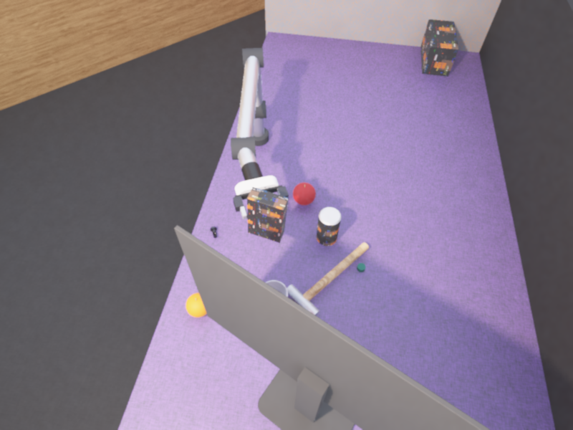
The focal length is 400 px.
1. Between the can near x=328, y=226 and the box near x=266, y=214, how far is it?
[A] 26cm
[B] 228cm
[C] 110cm
[D] 53cm
[A]
2. Looking at this photo, what's the depth of the spot at x=218, y=151?
[A] 283cm
[B] 151cm
[A]
3. Going by depth from the camera, is the monitor near x=314, y=354 the nearer one relative to the box near x=266, y=214?
[A] Yes
[B] No
[A]
4. Has the can near x=328, y=226 got more than 71cm of space between it and the camera?
[A] No
[B] Yes
[B]
5. Depth to the hammer near x=324, y=281, please.
[A] 198cm
[B] 116cm
[B]
